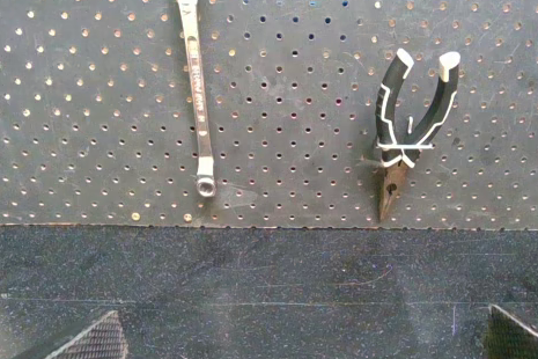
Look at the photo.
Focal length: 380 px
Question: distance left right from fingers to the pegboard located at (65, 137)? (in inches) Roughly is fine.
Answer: left: 9

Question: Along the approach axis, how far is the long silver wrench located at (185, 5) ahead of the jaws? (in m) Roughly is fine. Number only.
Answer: 0.23

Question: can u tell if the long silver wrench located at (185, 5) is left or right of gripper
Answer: left

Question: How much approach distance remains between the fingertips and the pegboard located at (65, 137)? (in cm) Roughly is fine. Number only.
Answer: 24

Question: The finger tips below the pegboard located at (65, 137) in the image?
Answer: yes

